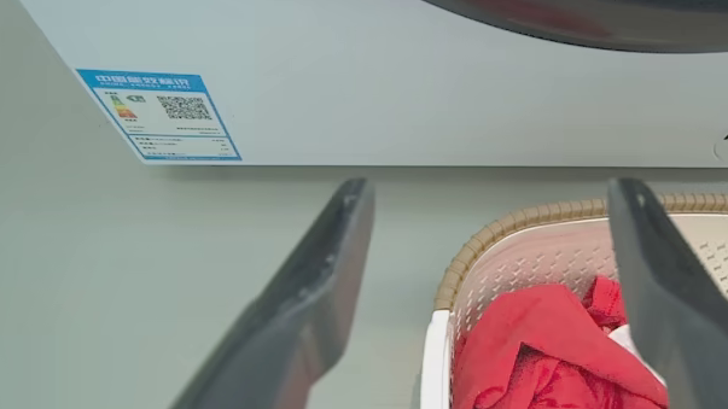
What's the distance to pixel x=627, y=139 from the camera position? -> About 15 inches.
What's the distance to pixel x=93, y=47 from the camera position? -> About 13 inches.
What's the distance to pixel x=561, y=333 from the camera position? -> About 11 inches.
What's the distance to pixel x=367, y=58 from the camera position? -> About 12 inches.
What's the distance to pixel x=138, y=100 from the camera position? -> About 15 inches.
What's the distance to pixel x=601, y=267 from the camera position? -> About 13 inches.
